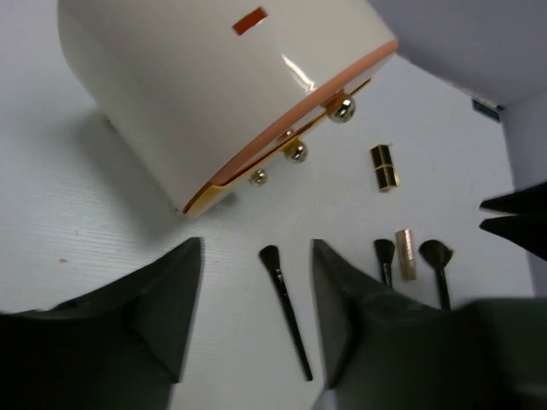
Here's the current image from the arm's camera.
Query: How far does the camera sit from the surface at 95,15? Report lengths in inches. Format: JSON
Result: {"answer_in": 8.5}
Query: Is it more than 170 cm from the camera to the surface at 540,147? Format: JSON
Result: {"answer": false}
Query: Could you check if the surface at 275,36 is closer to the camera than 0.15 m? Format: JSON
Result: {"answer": false}
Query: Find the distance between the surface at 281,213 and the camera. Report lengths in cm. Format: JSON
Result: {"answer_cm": 45.8}
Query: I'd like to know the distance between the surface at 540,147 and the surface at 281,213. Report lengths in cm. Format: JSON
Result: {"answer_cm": 71.5}
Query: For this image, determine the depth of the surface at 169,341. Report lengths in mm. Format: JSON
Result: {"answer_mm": 104}
